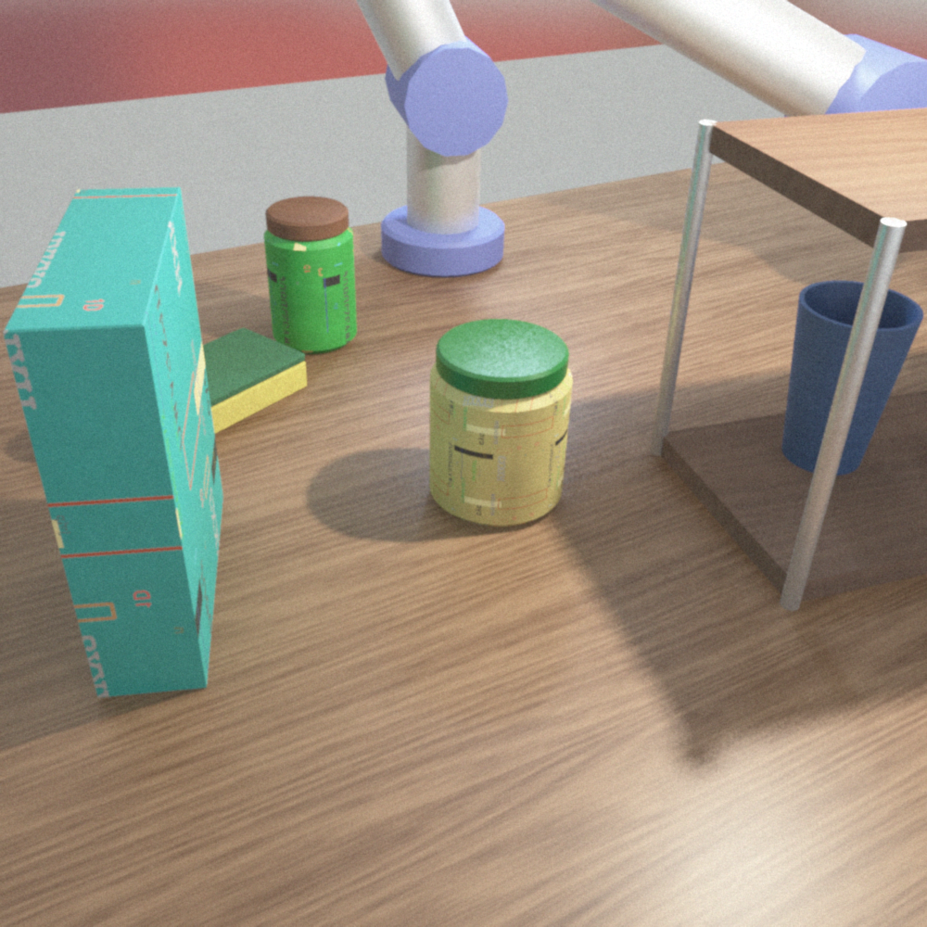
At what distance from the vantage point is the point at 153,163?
3.994 m

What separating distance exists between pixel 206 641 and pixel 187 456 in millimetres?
99

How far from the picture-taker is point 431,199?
3.040 feet

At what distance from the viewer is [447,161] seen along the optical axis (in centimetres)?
90.5

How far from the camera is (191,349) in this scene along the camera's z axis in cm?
53.3

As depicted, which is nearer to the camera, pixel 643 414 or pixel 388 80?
pixel 643 414

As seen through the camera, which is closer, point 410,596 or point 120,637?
point 120,637

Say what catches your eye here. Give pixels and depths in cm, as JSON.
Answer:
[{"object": "jar", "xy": [499, 421], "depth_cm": 57.5}]

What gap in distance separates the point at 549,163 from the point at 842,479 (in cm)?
368.0

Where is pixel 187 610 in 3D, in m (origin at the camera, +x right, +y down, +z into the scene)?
(-0.132, 0.070, 0.477)

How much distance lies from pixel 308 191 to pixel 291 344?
123.23 inches

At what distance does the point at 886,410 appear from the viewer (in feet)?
2.382

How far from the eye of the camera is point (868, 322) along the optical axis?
466mm

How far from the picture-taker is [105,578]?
460 mm

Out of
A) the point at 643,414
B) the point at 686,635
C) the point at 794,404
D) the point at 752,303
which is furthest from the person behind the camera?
the point at 752,303

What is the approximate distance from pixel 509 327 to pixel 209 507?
0.692ft

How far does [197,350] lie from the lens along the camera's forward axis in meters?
0.560

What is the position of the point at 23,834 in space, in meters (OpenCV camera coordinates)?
(-0.192, 0.162, 0.435)
